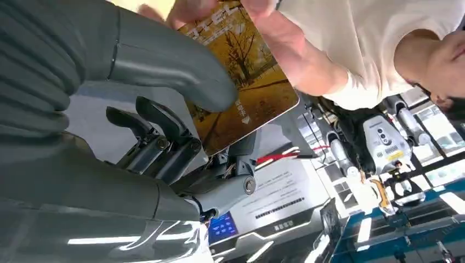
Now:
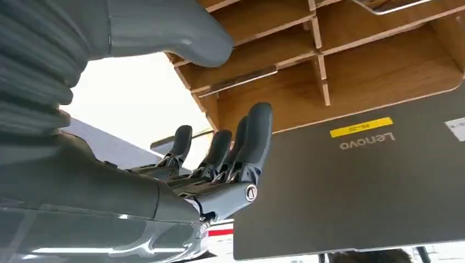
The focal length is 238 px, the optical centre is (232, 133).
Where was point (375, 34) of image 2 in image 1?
out of view
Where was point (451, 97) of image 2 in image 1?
out of view
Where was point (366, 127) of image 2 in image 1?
out of view
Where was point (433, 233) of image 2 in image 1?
out of view
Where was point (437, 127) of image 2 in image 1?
out of view
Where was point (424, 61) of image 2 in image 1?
out of view
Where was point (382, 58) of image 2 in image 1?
out of view
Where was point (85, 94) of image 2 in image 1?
out of view
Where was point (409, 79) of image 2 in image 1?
out of view
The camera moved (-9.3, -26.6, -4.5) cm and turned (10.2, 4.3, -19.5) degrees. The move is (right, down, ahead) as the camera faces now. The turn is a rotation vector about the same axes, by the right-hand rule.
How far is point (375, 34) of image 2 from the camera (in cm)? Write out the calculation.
Same point in image 1: out of view, so can't triangulate
Depth by eye ≈ 15.7 cm
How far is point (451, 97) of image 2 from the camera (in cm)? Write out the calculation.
Same point in image 1: out of view, so can't triangulate
Depth by eye ≈ 28.5 cm
